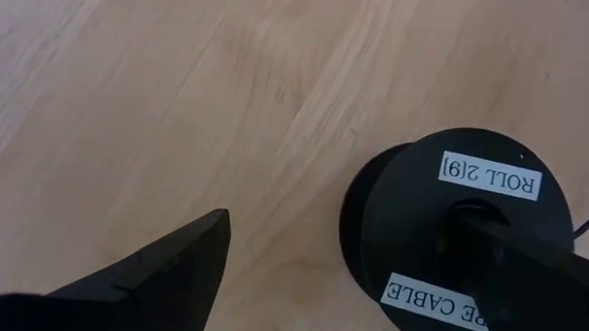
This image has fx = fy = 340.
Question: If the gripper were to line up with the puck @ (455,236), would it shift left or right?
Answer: right

